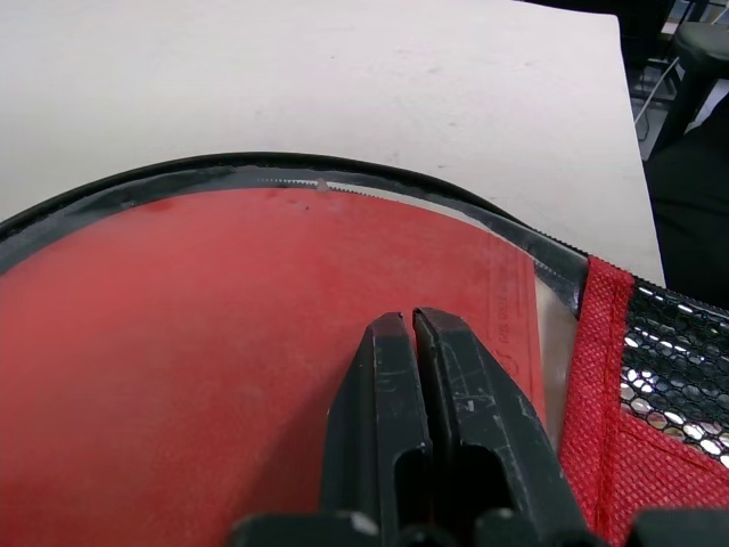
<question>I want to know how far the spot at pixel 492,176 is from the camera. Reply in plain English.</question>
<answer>From the lens, the spot at pixel 492,176 is about 0.195 m away.</answer>
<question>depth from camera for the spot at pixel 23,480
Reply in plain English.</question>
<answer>In this image, the depth of the spot at pixel 23,480 is roughly 0.090 m.</answer>
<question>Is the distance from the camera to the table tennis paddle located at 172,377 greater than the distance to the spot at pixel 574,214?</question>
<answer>No.</answer>
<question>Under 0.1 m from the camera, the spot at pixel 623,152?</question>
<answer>No.</answer>
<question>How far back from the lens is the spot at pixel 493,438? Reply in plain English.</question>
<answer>Measured from the camera, the spot at pixel 493,438 is 0.061 m away.</answer>
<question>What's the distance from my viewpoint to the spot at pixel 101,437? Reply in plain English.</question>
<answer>From where the picture was taken, the spot at pixel 101,437 is about 0.097 m away.</answer>
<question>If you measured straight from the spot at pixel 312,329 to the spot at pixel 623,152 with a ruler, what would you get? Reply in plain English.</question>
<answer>Going straight from the spot at pixel 312,329 to the spot at pixel 623,152 covers 0.181 m.</answer>
